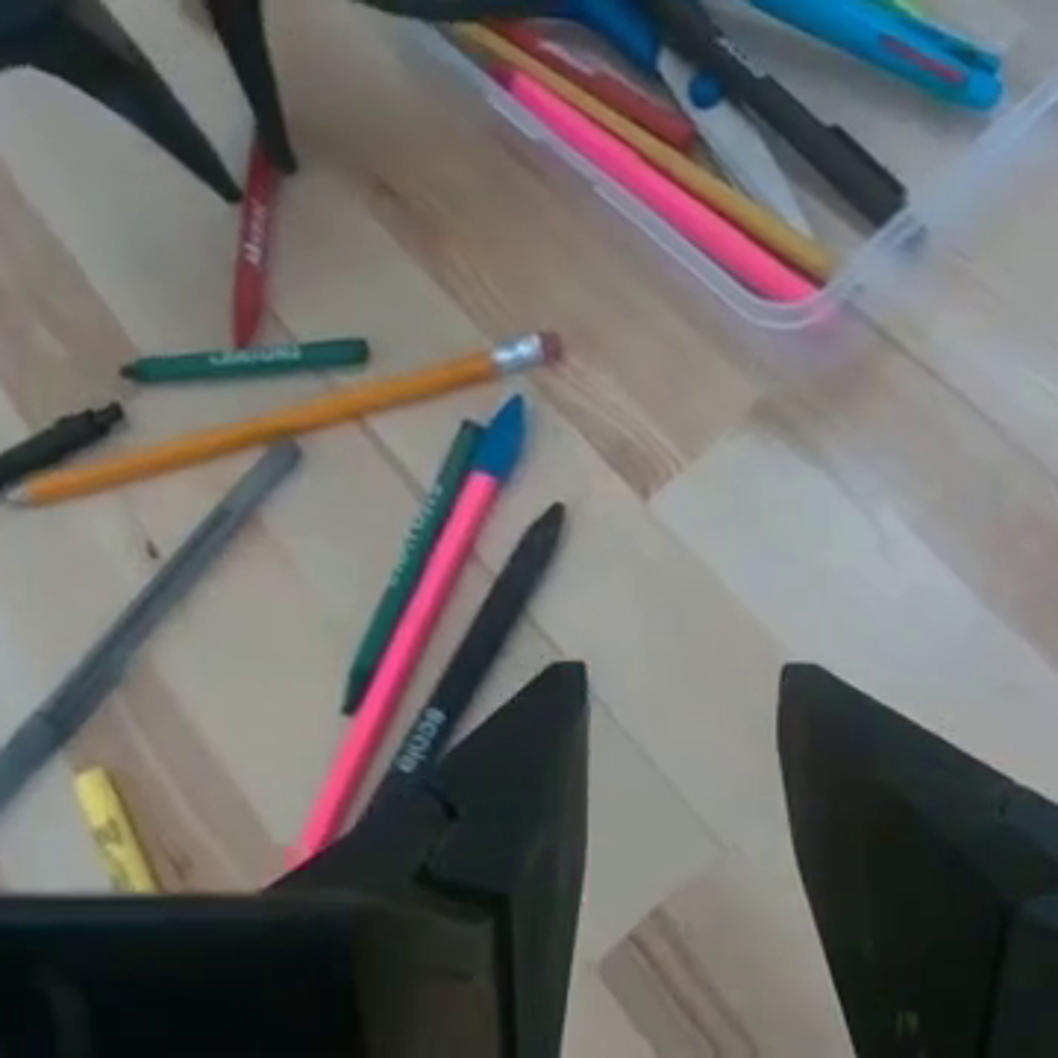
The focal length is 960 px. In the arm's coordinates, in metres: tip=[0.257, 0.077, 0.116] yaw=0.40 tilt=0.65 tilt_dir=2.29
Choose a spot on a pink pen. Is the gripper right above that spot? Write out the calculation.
Pink pen: at (762, 274)
Where the gripper would land: (765, 744)
Error right in the image ≈ 0.004 m
Error up in the image ≈ 0.125 m
Image right, in the arm's axes = (cos(yaw), sin(yaw)) = (cos(0.40), sin(0.40)) = (0.921, 0.389)
Image up, in the arm's axes = (-sin(yaw), cos(yaw)) = (-0.389, 0.921)
Move = error right * image right + error up * image up = 0.004 * (0.921, 0.389) + 0.125 * (-0.389, 0.921) = (-0.045, 0.117) m
New position = tip + move = (0.257, 0.077) + (-0.045, 0.117) = (0.212, 0.194) m
Distance to move = sqrt((-0.045)^2 + 0.117^2) = 0.125 m
Lined up (within 0.02 m)? 0.125 >= 0.02, so no
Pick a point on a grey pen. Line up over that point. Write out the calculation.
Grey pen: at (57, 718)
Where the gripper would land: (765, 744)
Error right in the image ≈ -0.209 m
Error up in the image ≈ 0.008 m
Image right, in the arm's axes = (cos(yaw), sin(yaw)) = (cos(0.40), sin(0.40)) = (0.921, 0.389)
Image up, in the arm's axes = (-sin(yaw), cos(yaw)) = (-0.389, 0.921)
Move = error right * image right + error up * image up = -0.209 * (0.921, 0.389) + 0.008 * (-0.389, 0.921) = (-0.196, -0.074) m
New position = tip + move = (0.257, 0.077) + (-0.196, -0.074) = (0.061, 0.003) m
Distance to move = sqrt((-0.196)^2 + (-0.074)^2) = 0.210 m
Already lined up (within 0.02 m)? 0.210 >= 0.02, so no
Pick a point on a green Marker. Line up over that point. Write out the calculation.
Green Marker: at (456, 465)
Where the gripper would land: (765, 744)
Error right in the image ≈ -0.083 m
Error up in the image ≈ 0.078 m
Image right, in the arm's axes = (cos(yaw), sin(yaw)) = (cos(0.40), sin(0.40)) = (0.921, 0.389)
Image up, in the arm's axes = (-sin(yaw), cos(yaw)) = (-0.389, 0.921)
Move = error right * image right + error up * image up = -0.083 * (0.921, 0.389) + 0.078 * (-0.389, 0.921) = (-0.107, 0.040) m
New position = tip + move = (0.257, 0.077) + (-0.107, 0.040) = (0.150, 0.117) m
Distance to move = sqrt((-0.107)^2 + 0.040^2) = 0.114 m
Already lined up (within 0.02 m)? 0.114 >= 0.02, so no
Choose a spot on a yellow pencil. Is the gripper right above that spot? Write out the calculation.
Yellow pencil: at (110, 827)
Where the gripper would land: (765, 744)
Error right in the image ≈ -0.181 m
Error up in the image ≈ -0.022 m
Image right, in the arm's axes = (cos(yaw), sin(yaw)) = (cos(0.40), sin(0.40)) = (0.921, 0.389)
Image up, in the arm's axes = (-sin(yaw), cos(yaw)) = (-0.389, 0.921)
Move = error right * image right + error up * image up = -0.181 * (0.921, 0.389) + (-0.022) * (-0.389, 0.921) = (-0.158, -0.091) m
New position = tip + move = (0.257, 0.077) + (-0.158, -0.091) = (0.099, -0.014) m
Distance to move = sqrt((-0.158)^2 + (-0.091)^2) = 0.182 m
Lined up (within 0.02 m)? 0.182 >= 0.02, so no
